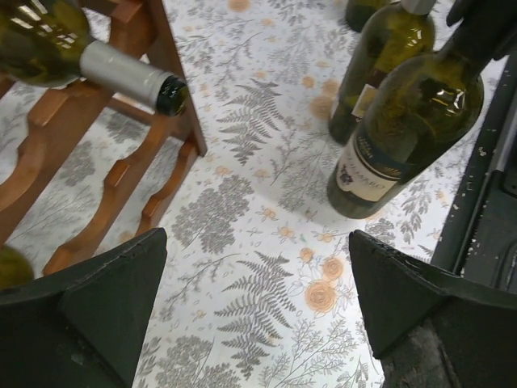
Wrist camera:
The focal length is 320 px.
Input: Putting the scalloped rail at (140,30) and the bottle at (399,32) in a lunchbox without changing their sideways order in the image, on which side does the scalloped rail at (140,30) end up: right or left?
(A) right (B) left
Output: B
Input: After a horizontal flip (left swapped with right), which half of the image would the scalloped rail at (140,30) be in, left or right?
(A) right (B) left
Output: A
